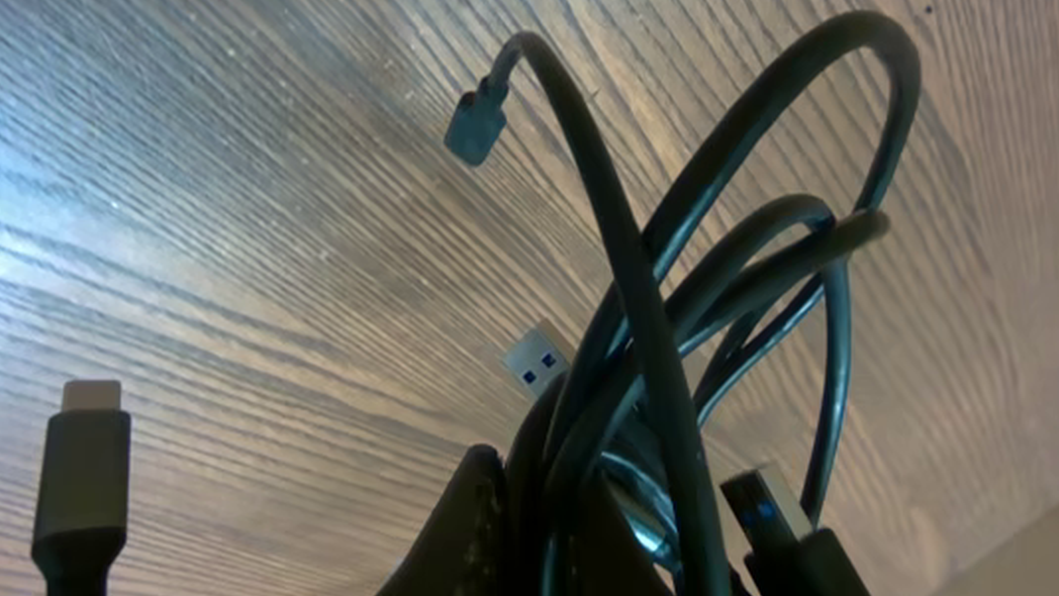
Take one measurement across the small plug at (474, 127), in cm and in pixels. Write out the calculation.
Physical span ≈ 3.0 cm
Opposite edges: (459, 158), (496, 85)
Apparent span = √((496 - 459)² + (158 - 85)²) = 82 px
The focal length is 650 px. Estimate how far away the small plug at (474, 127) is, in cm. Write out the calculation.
Depth = focal length × physical span / apparent span = 650 × 3.0 / 82 = 23.8 cm
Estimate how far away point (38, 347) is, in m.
0.23
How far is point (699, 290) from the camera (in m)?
0.09
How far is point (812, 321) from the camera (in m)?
0.37
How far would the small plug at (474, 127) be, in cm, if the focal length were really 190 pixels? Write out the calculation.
Depth = focal length × physical span / apparent span = 190 × 3.0 / 82 = 7.0 cm
